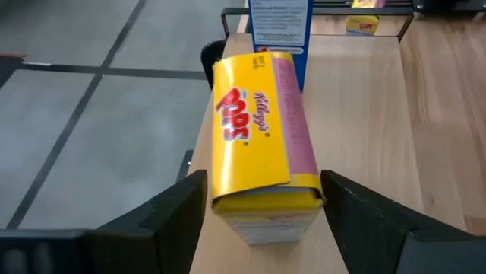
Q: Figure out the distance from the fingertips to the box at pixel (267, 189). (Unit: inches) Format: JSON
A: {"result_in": 1.0}
